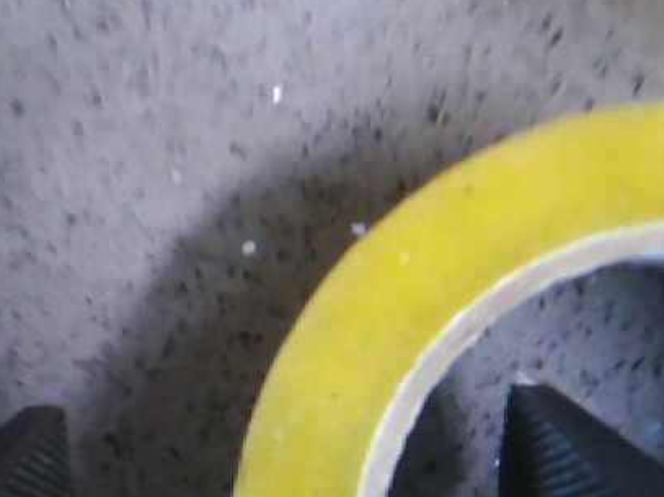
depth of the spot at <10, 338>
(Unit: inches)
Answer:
Approx. 6.4 inches.
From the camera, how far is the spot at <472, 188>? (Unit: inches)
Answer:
Approx. 4.0 inches.
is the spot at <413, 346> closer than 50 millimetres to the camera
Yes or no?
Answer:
No.
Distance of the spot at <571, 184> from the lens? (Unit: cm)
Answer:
Approx. 10.2 centimetres.
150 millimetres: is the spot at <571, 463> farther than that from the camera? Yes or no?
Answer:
No.
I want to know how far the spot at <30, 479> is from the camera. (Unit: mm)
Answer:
Approx. 95 millimetres.
